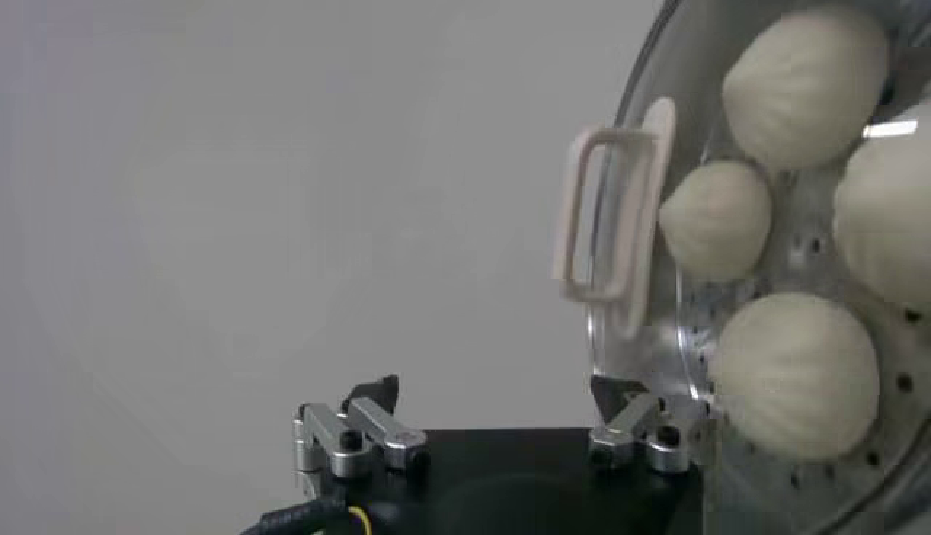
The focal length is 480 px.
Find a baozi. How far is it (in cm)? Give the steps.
Position in the image: (793, 375)
Opposite edges: (765, 450), (831, 301)
Apparent span = sqrt((831 - 765)^2 + (450 - 301)^2) = 163 px
Actual span ≈ 7.5 cm
Distance = focal length * actual span / apparent span = 480 * 7.5 / 163 = 22.1 cm
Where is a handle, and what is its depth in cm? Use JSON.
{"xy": [604, 218], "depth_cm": 37.1}
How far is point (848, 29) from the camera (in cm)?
21.6
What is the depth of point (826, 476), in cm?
22.1
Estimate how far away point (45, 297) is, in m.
0.557
